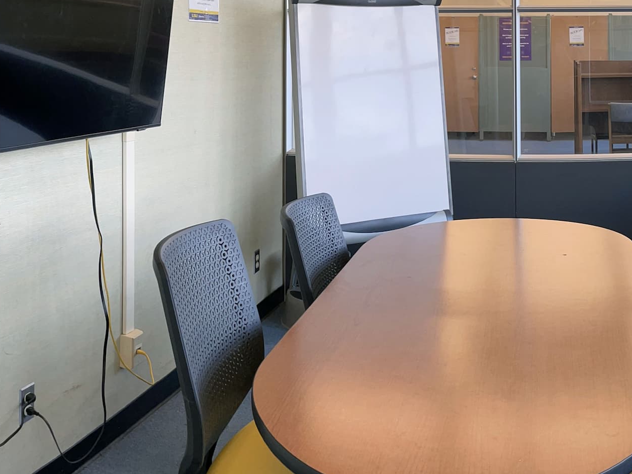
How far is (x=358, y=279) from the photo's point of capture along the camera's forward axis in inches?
95.9

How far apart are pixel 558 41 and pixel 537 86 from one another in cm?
29

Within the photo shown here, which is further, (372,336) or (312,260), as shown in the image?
(312,260)

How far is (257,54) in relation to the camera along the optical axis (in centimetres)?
440

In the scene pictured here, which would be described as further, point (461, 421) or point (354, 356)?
point (354, 356)

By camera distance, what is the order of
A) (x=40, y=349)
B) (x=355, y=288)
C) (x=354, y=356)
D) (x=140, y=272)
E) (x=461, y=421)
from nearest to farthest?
(x=461, y=421) < (x=354, y=356) < (x=355, y=288) < (x=40, y=349) < (x=140, y=272)

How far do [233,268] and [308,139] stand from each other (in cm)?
206

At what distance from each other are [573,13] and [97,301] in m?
3.11

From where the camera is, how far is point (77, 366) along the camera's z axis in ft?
9.77

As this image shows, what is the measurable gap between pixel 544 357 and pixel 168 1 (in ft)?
6.61

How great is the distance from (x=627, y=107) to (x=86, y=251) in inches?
126

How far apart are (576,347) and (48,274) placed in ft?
5.93

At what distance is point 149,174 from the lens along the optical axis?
11.1ft

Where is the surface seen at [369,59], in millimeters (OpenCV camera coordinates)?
(290, -954, 4229)

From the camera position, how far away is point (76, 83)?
2611mm

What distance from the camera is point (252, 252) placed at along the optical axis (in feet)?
14.7

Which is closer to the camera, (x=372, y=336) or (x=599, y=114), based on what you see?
(x=372, y=336)

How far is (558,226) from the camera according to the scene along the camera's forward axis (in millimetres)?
3114

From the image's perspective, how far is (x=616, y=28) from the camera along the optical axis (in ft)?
14.8

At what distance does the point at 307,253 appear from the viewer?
8.64 feet

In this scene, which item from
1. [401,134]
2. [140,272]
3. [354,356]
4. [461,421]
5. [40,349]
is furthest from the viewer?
[401,134]

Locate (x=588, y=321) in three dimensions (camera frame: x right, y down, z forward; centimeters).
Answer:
(68, 21, 196)

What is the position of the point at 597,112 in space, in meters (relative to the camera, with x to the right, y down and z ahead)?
(1.65, -0.73, 4.57)
